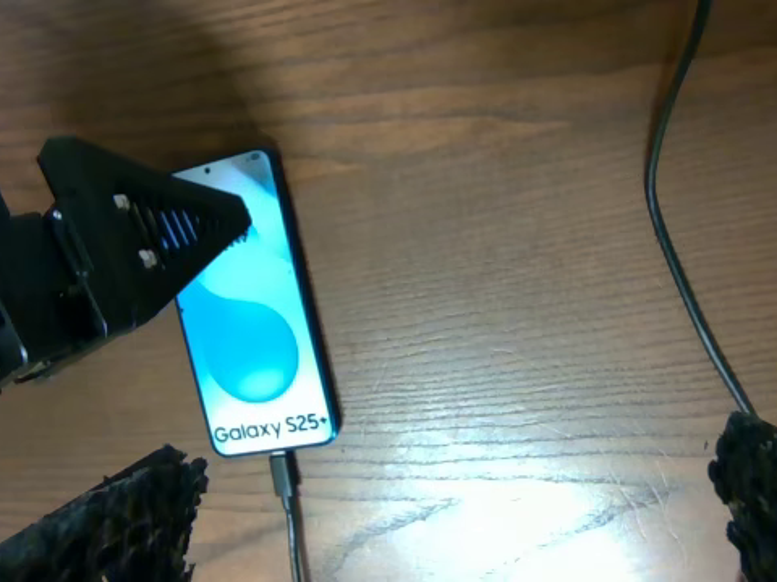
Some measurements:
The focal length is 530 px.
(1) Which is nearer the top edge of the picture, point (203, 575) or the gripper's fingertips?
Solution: the gripper's fingertips
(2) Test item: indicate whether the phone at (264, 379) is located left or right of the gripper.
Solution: left
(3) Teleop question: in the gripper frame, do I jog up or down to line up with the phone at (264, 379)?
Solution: down
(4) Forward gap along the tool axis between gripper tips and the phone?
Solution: 0.161 metres
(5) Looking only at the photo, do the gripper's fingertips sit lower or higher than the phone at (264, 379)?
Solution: lower
